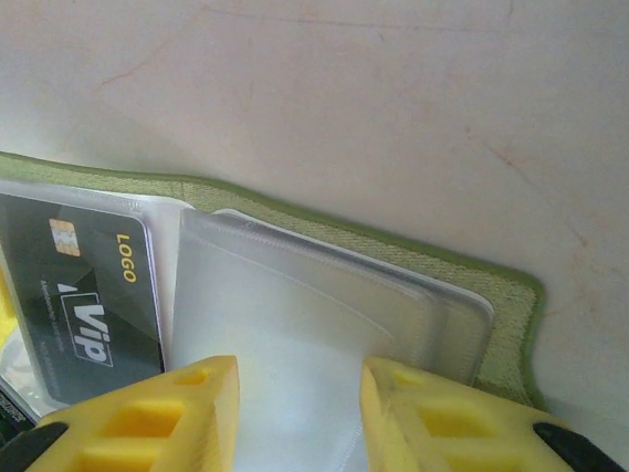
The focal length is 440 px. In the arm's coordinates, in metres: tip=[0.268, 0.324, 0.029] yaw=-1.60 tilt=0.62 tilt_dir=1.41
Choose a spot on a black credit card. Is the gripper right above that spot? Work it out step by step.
Black credit card: pixel (77, 262)
Going straight down, the gripper lands at: (331, 346)
Offset right in the picture ≈ -0.076 m
Offset up in the picture ≈ 0.008 m
Picture right, in the arm's axes = (cos(yaw), sin(yaw)) = (cos(-1.60), sin(-1.60)) = (-0.029, -1.000)
Picture up, in the arm's axes = (-sin(yaw), cos(yaw)) = (1.000, -0.029)
Move = offset right × picture right + offset up × picture up = -0.076 × (-0.029, -1.000) + 0.008 × (1.000, -0.029) = (0.010, 0.076) m
Target = tip + move = (0.268, 0.324) + (0.010, 0.076) = (0.278, 0.400) m
Distance to move = √(0.010² + 0.076²) = 0.077 m
Lined up (within 0.02 m)? 0.077 ≥ 0.02, so no
